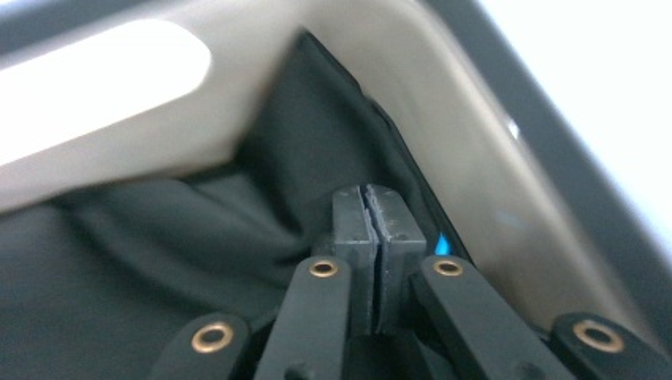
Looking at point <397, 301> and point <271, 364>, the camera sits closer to point <271, 364>.
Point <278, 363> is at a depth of 1.9 inches.
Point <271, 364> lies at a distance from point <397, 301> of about 1.6 inches.
